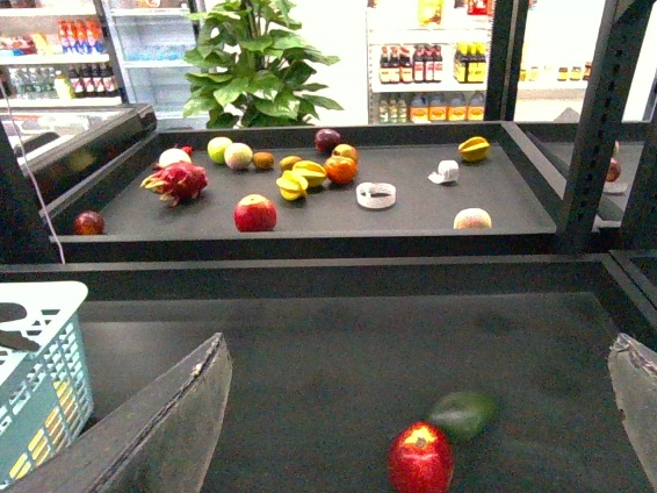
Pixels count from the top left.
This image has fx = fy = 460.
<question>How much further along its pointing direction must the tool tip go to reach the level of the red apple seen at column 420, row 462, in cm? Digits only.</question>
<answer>23.2</answer>
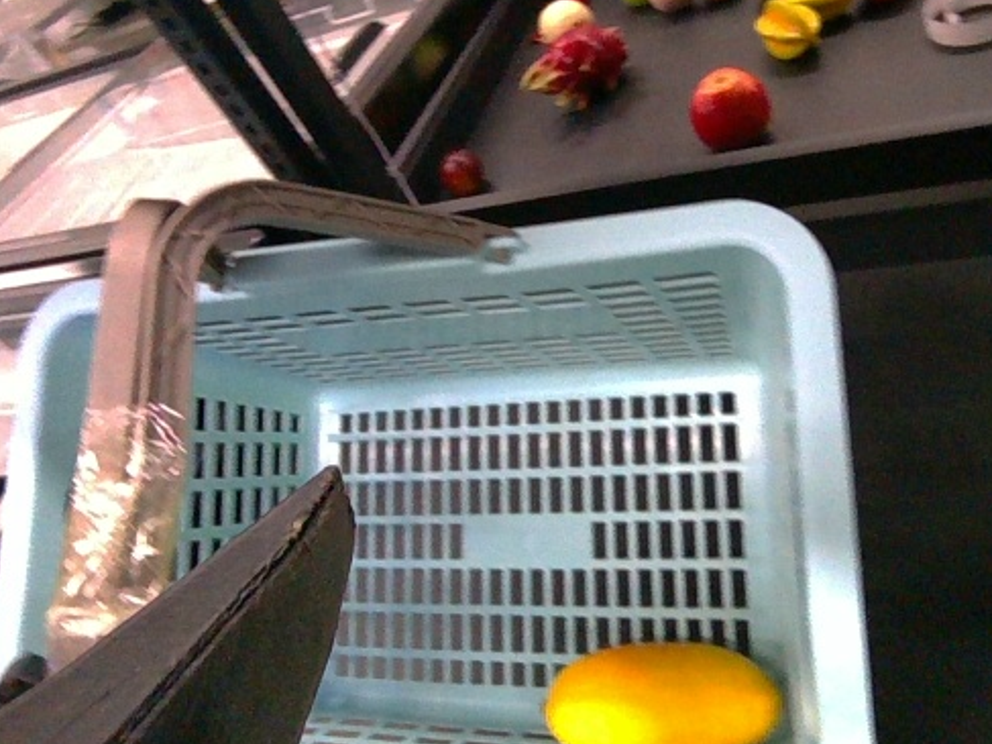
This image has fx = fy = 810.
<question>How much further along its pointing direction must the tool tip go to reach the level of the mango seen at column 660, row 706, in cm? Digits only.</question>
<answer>16.6</answer>
